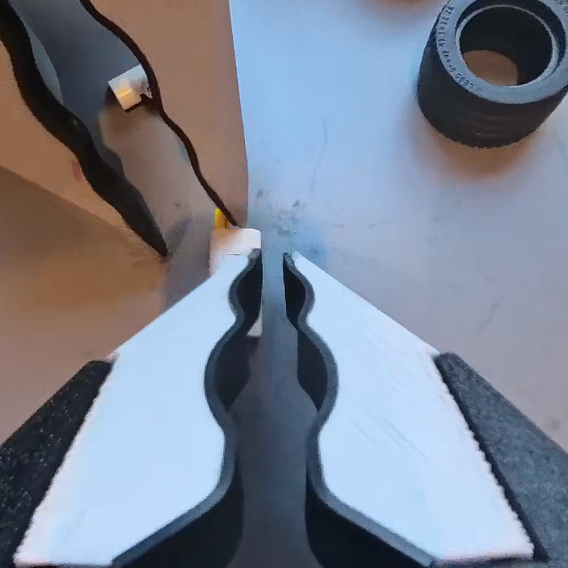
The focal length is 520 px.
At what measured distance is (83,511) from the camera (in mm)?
67

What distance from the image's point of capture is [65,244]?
0.17 metres

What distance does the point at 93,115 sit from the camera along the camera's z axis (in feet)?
0.58

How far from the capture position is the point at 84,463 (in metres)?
0.07

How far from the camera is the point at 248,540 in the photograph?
140mm

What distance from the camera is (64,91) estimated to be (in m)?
0.18

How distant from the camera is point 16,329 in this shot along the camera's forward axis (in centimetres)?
15.8

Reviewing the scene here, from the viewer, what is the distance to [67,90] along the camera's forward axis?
180 mm

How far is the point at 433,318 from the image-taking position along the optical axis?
155 mm

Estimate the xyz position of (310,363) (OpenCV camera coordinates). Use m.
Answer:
(0.005, 0.017, 0.104)
